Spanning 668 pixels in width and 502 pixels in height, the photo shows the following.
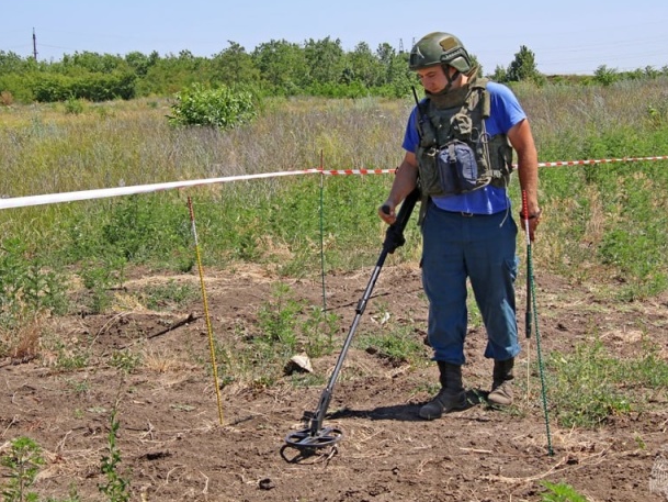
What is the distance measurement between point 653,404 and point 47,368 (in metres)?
3.80

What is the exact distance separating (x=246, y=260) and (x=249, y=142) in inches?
194

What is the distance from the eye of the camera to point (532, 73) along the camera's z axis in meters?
37.3

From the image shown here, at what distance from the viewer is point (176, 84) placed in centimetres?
4997

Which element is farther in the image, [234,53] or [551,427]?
[234,53]

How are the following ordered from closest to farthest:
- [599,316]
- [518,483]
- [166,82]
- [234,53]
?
[518,483]
[599,316]
[234,53]
[166,82]

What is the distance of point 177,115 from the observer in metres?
17.3

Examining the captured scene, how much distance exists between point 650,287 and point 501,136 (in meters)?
3.40

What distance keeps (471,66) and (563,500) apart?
8.27 feet

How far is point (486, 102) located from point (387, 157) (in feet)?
29.7

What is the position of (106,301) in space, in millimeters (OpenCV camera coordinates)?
(-1807, 401, 7285)

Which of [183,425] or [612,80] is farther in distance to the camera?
[612,80]

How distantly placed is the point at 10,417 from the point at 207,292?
120 inches

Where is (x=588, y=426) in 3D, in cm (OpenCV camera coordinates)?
(131, 90, 472)

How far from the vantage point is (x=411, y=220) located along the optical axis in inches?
422

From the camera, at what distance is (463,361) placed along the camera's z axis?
5.21m

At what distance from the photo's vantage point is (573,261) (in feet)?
29.0

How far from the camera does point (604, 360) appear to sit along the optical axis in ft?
17.8

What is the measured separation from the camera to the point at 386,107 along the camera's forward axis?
1090 inches

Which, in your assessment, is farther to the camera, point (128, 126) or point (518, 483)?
point (128, 126)

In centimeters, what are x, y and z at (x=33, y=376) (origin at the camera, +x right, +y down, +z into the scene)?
(-195, 81, 593)

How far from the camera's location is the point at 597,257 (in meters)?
8.85

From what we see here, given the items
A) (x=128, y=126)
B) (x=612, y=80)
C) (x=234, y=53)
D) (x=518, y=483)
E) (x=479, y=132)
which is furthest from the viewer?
(x=234, y=53)
